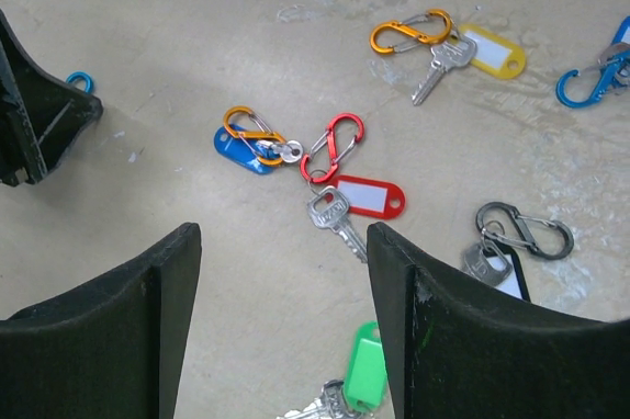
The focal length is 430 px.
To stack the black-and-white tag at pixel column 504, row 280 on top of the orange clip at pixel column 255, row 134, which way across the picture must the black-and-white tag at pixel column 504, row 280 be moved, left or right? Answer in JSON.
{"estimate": "left"}

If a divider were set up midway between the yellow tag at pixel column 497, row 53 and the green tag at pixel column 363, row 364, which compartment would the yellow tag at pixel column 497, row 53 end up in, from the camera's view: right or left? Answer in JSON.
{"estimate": "right"}

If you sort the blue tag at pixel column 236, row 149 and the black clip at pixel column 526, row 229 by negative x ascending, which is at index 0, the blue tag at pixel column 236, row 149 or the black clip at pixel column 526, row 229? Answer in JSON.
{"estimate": "the black clip"}

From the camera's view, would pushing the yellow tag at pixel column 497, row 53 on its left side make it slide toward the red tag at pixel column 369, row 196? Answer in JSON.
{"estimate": "no"}

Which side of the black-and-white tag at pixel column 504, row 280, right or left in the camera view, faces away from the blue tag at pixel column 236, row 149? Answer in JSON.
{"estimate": "right"}

